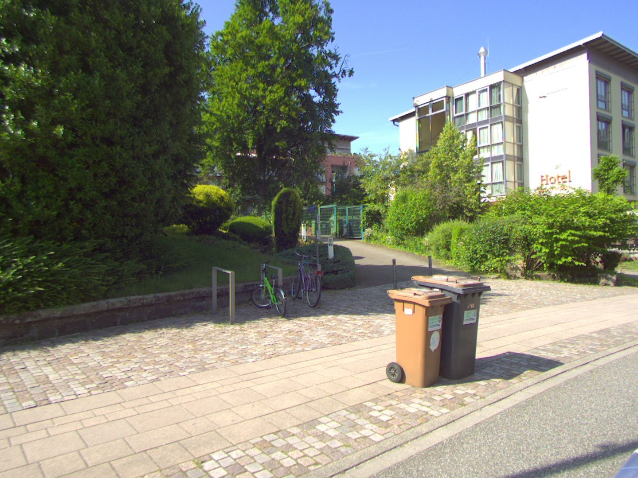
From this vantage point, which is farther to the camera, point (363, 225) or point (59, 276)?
point (363, 225)

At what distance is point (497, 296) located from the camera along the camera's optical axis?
11.0 meters

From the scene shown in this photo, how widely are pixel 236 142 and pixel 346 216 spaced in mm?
9615

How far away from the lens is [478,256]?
15.8m

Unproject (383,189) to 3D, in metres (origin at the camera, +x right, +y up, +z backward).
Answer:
(3.74, 2.76, -25.78)

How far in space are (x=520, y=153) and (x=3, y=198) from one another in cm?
3605

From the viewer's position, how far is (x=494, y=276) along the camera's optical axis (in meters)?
15.2

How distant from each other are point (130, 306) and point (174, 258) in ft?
8.61

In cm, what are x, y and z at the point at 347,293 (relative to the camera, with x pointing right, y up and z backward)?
(71, -132, -1113)

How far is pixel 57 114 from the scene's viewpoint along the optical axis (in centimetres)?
647

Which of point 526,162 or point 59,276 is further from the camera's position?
point 526,162

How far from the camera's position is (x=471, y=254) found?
52.8 feet

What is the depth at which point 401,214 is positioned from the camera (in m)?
23.1

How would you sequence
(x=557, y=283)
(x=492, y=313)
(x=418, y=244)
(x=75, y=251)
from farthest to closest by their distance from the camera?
(x=418, y=244)
(x=557, y=283)
(x=492, y=313)
(x=75, y=251)

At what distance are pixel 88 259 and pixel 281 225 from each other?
351 inches

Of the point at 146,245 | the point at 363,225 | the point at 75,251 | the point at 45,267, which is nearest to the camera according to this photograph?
the point at 45,267

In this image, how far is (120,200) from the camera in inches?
317

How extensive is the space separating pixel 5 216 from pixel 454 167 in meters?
23.9

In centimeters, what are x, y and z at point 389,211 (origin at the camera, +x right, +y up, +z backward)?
(383, 144, -2421)

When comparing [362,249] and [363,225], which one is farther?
[363,225]

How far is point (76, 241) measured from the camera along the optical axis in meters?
7.30

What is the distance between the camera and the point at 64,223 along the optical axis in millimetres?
7040

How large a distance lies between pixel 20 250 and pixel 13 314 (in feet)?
3.11
